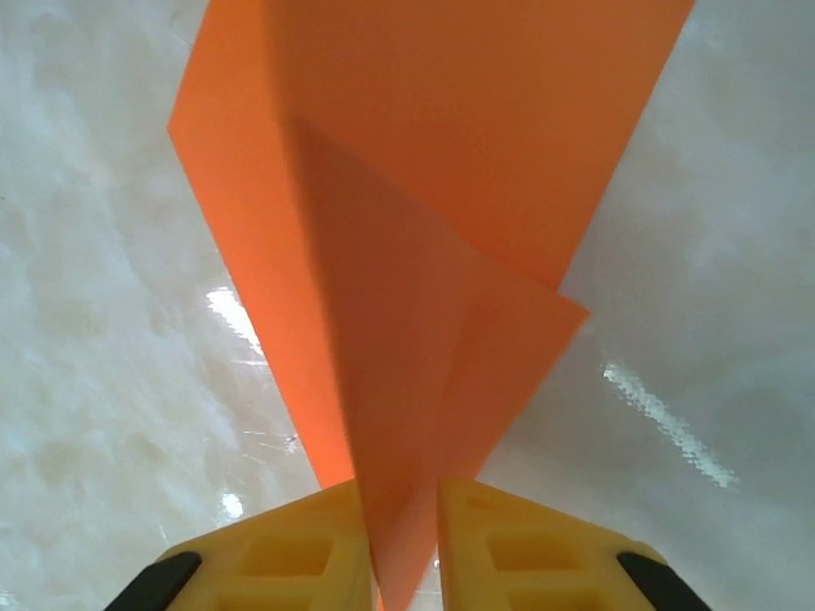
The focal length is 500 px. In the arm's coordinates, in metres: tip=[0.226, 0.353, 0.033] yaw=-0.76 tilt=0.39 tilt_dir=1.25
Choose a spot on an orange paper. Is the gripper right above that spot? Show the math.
Orange paper: at (400, 162)
Where the gripper would land: (423, 466)
Gap right in the picture: about -0.005 m
Gap up in the picture: about 0.066 m
Picture right, in the arm's axes = (cos(yaw), sin(yaw)) = (cos(-0.76), sin(-0.76)) = (0.725, -0.689)
Picture up, in the arm's axes = (-sin(yaw), cos(yaw)) = (0.689, 0.725)
Move = gap right * picture right + gap up * picture up = -0.005 * (0.725, -0.689) + 0.066 * (0.689, 0.725) = (0.042, 0.051) m
Goal = tip + move = (0.226, 0.353) + (0.042, 0.051) = (0.268, 0.404) m
Distance to move = sqrt(0.042^2 + 0.051^2) = 0.066 m
Lined up (within 0.02 m)? 0.066 >= 0.02, so no
